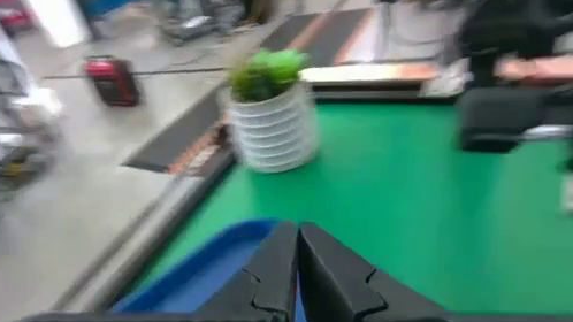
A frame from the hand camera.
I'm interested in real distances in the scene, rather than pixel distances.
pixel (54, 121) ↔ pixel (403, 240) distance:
399 cm
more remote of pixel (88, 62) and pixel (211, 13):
pixel (211, 13)
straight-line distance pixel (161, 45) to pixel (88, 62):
153 cm
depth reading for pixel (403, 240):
46 cm
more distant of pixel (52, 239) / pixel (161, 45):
pixel (161, 45)
